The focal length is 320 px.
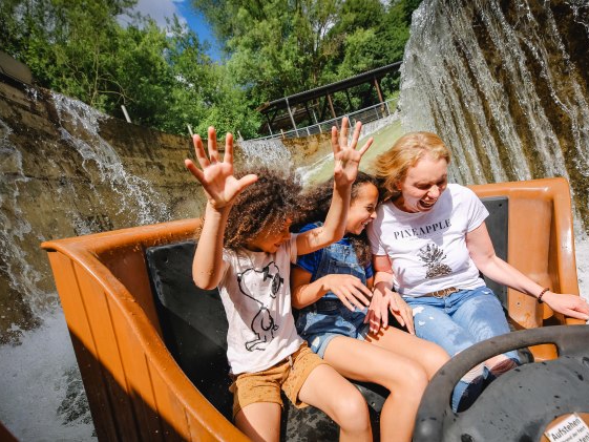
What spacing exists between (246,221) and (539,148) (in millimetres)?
2989

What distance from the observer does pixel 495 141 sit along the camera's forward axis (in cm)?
342

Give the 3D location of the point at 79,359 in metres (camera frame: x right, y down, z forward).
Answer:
(-0.71, 0.46, 1.11)

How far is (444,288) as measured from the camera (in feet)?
5.04

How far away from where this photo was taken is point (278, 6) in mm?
24887

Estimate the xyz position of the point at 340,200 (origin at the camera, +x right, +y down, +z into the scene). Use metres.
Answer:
(0.19, -0.09, 1.32)

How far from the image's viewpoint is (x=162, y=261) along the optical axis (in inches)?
52.0

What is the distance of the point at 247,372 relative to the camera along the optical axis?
1.23m

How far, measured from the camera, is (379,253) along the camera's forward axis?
1620mm

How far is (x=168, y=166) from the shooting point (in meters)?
8.85

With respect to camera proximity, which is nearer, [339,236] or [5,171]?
[339,236]

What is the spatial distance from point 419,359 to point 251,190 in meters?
0.92

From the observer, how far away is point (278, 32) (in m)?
24.6

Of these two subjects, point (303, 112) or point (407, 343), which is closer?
point (407, 343)

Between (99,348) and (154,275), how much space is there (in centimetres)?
33

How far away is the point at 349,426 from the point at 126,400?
0.71m

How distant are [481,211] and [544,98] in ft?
6.27

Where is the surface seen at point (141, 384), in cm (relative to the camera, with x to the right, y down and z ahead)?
(-45, 49, 98)

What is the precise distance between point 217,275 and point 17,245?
12.8ft

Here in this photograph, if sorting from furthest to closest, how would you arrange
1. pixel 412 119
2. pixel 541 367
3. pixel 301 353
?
pixel 412 119, pixel 301 353, pixel 541 367

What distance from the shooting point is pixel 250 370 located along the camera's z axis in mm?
1224

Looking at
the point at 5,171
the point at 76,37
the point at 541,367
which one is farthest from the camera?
the point at 76,37

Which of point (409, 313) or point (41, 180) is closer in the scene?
point (409, 313)
